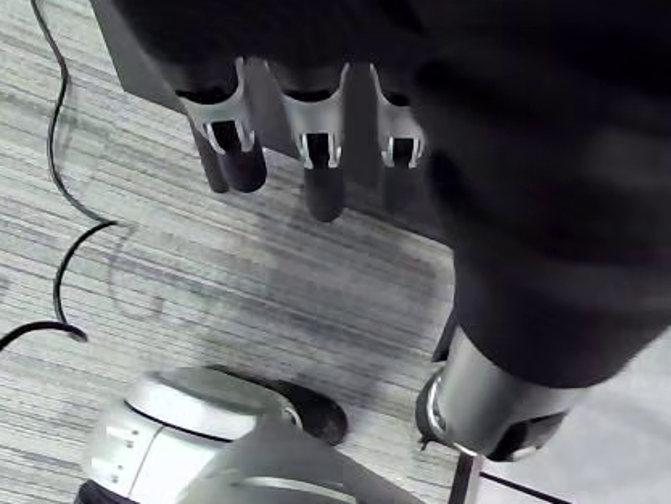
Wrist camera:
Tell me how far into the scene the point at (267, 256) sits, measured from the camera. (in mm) 643
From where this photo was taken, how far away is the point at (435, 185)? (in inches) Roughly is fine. 3
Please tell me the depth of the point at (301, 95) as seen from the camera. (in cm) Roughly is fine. 17
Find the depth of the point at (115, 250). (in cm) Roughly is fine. 61
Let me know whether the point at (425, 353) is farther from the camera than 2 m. No.
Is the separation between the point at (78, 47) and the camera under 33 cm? No.
